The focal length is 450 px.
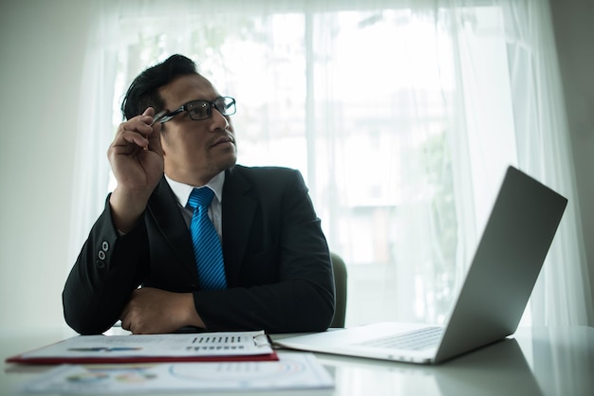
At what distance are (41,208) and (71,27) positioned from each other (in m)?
1.35

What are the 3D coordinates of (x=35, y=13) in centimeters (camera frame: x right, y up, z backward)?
(-194, 137, -334)

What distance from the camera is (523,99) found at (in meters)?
3.10

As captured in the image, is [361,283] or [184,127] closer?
[184,127]

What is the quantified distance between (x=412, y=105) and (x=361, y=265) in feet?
3.71

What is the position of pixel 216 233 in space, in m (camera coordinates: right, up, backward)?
(-0.25, -0.11, -1.38)

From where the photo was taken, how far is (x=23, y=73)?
10.9 ft

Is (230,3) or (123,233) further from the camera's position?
(230,3)

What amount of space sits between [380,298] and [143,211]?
2040 mm

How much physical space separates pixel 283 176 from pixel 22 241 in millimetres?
2462

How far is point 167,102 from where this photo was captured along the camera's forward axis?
1.66m

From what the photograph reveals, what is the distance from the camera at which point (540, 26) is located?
10.1 feet

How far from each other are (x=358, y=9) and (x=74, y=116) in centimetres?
217

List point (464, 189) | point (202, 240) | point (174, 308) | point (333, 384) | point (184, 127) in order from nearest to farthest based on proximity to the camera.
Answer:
point (333, 384) < point (174, 308) < point (202, 240) < point (184, 127) < point (464, 189)

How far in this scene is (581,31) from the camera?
3141mm

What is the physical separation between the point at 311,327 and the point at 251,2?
2.72 meters

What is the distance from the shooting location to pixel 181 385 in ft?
1.64

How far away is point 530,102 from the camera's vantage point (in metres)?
3.05

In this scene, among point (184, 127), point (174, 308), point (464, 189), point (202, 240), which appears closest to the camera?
point (174, 308)

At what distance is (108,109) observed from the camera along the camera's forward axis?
3.10m

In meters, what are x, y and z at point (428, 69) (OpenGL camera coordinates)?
(0.90, 0.88, -3.07)

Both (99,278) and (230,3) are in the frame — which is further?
(230,3)

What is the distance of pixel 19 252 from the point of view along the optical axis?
315 centimetres
